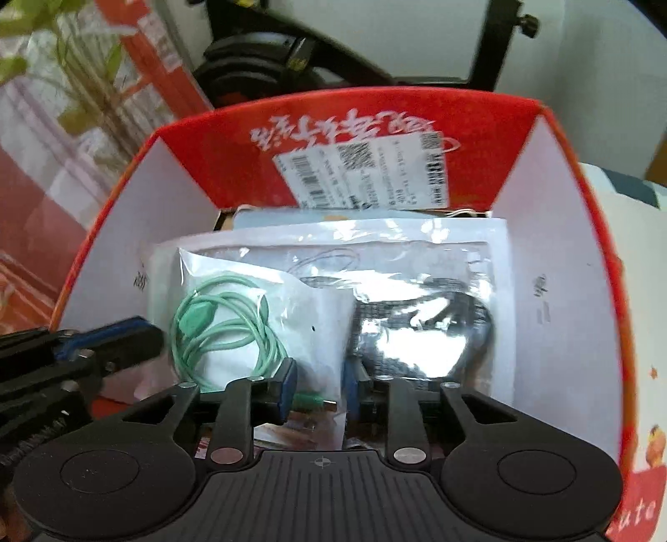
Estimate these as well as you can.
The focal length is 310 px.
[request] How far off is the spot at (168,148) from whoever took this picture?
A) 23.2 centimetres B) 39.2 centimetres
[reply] A
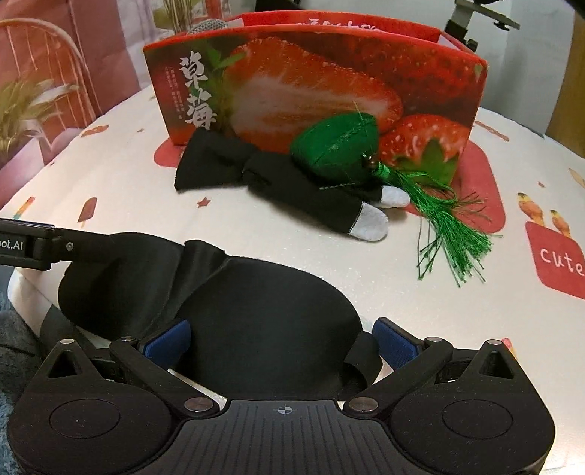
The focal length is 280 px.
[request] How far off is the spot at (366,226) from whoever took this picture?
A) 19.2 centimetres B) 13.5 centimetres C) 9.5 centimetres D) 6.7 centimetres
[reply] A
